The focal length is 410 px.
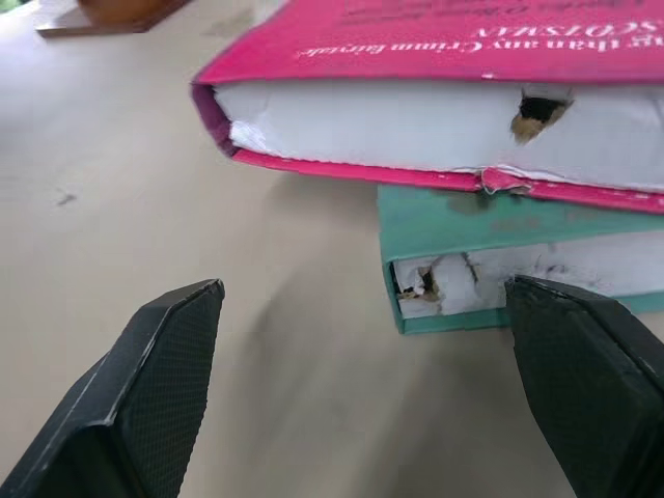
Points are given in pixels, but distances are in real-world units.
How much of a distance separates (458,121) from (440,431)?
0.068 meters

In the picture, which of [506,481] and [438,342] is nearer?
[506,481]

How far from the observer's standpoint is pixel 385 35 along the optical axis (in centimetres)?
10.6

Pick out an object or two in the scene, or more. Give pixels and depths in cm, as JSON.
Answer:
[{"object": "teal book", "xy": [498, 223], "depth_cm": 9.1}]

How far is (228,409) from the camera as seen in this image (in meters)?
0.104

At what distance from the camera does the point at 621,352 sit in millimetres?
63

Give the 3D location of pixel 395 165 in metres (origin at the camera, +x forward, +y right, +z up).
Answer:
(0.104, 0.017, 0.021)

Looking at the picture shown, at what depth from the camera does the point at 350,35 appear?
0.369 feet

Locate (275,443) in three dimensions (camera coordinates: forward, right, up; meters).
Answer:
(0.096, -0.012, -0.046)

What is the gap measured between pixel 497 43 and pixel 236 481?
114 millimetres

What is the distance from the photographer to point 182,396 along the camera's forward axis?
0.073 meters

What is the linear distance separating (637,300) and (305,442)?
0.292 ft

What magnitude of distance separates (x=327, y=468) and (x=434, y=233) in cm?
5.8

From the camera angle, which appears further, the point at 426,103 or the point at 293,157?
the point at 293,157

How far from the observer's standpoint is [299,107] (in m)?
0.107

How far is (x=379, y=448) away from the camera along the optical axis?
0.091 metres

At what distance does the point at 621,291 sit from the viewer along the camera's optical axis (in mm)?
101
